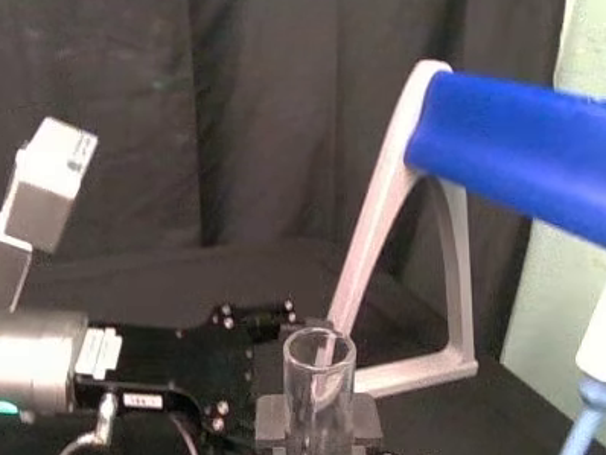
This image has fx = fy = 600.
Work out how far the test tube seen at (x=317, y=408) is from the camera's viewpoint. (in m) ~0.135 m
Which has more distance from the camera: the point at (x=419, y=92) or the point at (x=421, y=197)? the point at (x=421, y=197)
I need to know which is nearer the camera, the point at (x=116, y=95) or the point at (x=396, y=230). the point at (x=116, y=95)
Depth order question: does the point at (x=72, y=244) come after the point at (x=19, y=9) going away from the camera? yes
